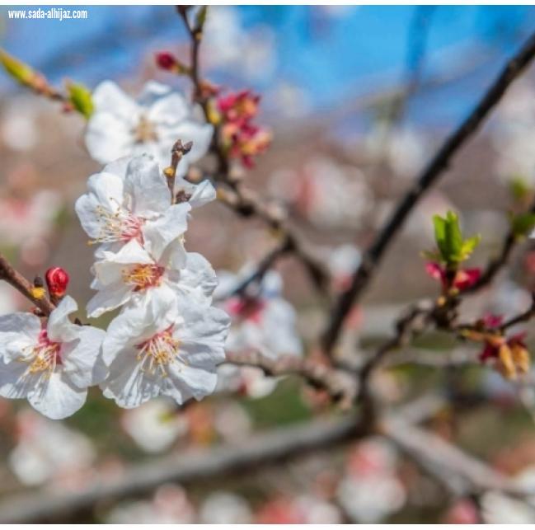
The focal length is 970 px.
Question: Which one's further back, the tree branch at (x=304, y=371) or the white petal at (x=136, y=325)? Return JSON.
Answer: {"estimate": "tree branch"}

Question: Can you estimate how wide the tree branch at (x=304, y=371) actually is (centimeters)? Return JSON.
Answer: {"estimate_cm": 0.6}

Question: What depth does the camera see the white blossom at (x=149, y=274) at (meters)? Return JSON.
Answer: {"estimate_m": 0.264}

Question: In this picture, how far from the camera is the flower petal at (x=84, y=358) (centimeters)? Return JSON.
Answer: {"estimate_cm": 26.7}

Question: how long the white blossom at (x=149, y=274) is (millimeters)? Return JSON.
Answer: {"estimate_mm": 32}

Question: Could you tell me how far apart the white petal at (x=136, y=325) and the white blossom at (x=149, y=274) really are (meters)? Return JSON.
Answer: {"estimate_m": 0.015}

